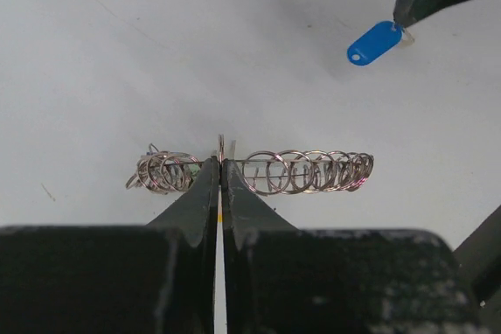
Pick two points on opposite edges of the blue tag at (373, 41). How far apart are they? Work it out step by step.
True size ≈ 2.0 cm
Edge pixels: (367, 33), (382, 53)
Apparent size = √((382 - 367)² + (53 - 33)²) = 25 px
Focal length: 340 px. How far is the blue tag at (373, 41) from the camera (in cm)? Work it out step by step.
Depth = focal length · true size / apparent size = 340 · 2.0 / 25 = 27.2 cm
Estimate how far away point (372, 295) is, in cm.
3.1
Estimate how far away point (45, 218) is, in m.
0.359
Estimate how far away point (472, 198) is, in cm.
30.7
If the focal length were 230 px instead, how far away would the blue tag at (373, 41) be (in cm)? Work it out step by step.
Depth = focal length · true size / apparent size = 230 · 2.0 / 25 = 18.4 cm
